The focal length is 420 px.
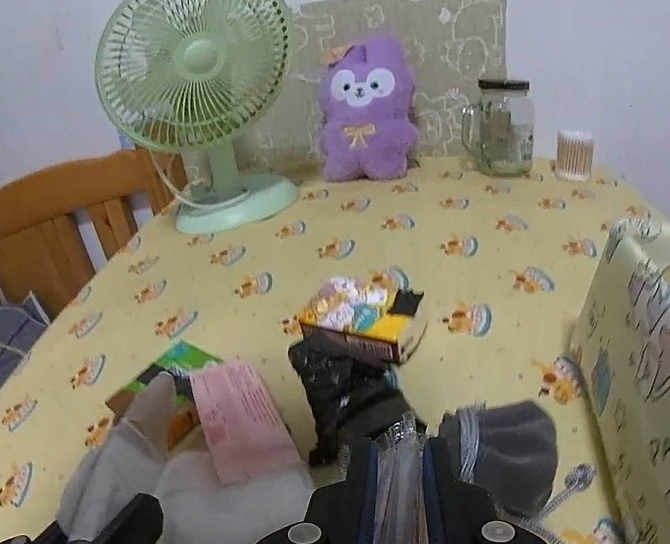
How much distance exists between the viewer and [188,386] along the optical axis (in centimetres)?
23.5

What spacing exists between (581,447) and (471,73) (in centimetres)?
59.4

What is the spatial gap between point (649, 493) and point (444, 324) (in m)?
0.187

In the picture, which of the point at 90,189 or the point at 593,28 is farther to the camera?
the point at 90,189

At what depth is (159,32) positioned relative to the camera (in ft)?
1.174

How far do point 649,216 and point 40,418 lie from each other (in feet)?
2.164

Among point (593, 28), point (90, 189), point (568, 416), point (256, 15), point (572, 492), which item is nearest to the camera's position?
point (572, 492)

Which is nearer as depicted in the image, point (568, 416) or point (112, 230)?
point (568, 416)

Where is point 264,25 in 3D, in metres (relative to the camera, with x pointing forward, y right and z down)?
(0.401, -0.085, -0.270)

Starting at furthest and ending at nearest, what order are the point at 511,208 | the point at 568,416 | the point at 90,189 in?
the point at 90,189 > the point at 511,208 > the point at 568,416

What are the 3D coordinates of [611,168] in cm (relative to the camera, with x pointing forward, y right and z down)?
(62.0, 47.4, -20.6)

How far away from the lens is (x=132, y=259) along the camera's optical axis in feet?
1.590

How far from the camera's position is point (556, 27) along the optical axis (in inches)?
20.80

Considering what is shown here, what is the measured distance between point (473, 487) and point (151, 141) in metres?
0.452

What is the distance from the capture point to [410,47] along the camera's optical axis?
0.593 meters

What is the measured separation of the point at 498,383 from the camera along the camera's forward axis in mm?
228

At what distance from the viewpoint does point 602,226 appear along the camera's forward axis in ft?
1.296

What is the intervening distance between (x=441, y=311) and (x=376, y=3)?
1.722ft

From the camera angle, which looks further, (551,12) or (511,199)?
(551,12)

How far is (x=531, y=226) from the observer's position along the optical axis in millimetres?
408

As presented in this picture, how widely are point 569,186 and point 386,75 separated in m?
0.298

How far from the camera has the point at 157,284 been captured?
41.3 centimetres

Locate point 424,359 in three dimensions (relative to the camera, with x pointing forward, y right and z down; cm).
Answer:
(25.6, 5.6, 5.4)
